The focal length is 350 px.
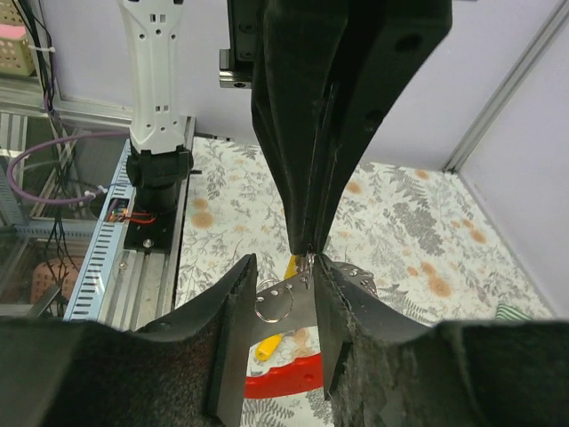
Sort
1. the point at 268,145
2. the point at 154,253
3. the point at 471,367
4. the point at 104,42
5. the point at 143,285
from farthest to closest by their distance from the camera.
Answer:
the point at 104,42 → the point at 154,253 → the point at 143,285 → the point at 268,145 → the point at 471,367

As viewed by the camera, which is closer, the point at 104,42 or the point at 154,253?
the point at 154,253

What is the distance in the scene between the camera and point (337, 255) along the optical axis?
0.637 metres

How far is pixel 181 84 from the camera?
30.03 inches

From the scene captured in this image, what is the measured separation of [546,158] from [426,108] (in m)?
0.288

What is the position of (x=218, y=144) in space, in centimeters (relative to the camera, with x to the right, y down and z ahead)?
(-15.5, -16.3, 78.0)

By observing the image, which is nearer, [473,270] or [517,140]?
[473,270]

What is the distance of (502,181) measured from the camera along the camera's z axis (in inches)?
33.52

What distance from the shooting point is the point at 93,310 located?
45.8cm

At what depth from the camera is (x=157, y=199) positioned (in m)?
0.561

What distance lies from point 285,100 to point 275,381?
195 mm

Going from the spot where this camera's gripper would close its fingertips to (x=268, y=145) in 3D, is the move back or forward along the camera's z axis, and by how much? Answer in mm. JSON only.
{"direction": "forward", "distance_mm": 29}

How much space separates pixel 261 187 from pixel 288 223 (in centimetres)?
55.0

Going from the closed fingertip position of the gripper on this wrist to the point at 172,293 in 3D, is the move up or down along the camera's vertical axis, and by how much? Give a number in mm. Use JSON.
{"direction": "down", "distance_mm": 91}

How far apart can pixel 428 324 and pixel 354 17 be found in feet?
1.883

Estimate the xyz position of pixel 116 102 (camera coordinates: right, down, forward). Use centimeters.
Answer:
(-38.5, -25.7, 77.4)

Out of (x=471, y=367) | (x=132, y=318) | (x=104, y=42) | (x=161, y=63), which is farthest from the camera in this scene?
(x=104, y=42)

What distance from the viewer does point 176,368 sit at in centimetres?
4.9

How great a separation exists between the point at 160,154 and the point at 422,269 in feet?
1.676

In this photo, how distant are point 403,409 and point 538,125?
3.067ft

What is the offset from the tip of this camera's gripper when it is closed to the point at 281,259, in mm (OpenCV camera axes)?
(-10, 53, 448)

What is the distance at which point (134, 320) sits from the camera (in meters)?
0.463

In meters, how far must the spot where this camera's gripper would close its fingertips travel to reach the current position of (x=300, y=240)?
0.024

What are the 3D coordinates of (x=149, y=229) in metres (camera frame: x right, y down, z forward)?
(-0.223, 0.019, 0.562)

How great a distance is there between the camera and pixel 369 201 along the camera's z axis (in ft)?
2.537

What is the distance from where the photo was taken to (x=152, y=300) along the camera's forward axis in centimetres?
49.0

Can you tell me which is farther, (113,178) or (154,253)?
(113,178)
